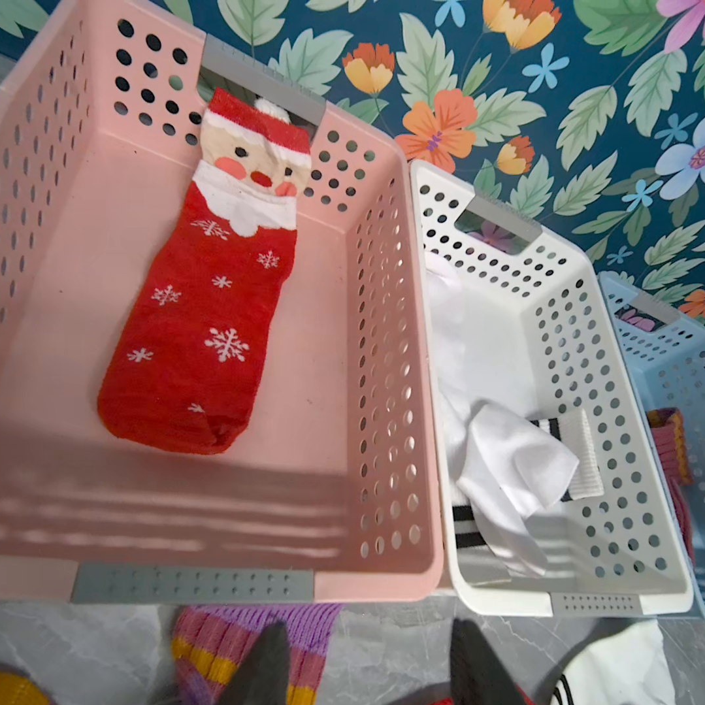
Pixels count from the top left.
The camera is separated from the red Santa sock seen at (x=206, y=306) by 27 cm.
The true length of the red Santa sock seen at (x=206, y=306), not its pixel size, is 22 cm.
